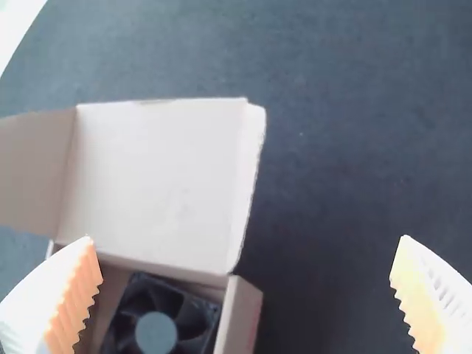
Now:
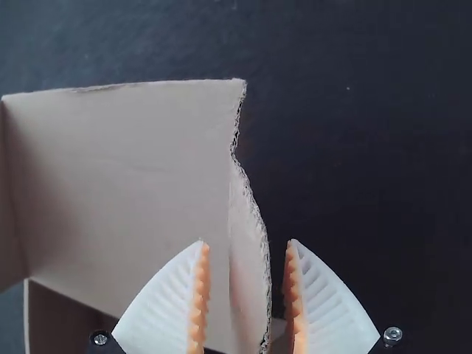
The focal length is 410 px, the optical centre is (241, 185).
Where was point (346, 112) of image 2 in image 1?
[299, 149]
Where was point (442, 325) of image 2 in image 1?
[377, 294]
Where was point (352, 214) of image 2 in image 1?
[302, 216]
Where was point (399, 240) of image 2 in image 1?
[337, 232]
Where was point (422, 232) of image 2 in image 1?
[354, 226]
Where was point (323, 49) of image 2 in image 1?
[285, 108]
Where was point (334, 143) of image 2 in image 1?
[289, 169]
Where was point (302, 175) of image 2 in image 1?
[265, 191]
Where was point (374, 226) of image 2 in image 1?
[317, 223]
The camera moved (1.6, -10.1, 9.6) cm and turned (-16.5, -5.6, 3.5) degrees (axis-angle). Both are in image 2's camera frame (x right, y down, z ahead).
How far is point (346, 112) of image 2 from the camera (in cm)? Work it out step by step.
In image 1: (299, 149)
Lens distortion: too large to triangulate
Depth by eye: about 27.0 cm
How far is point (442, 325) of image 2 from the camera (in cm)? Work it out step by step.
In image 1: (377, 294)
Lens distortion: too large to triangulate
Depth by eye: about 22.4 cm
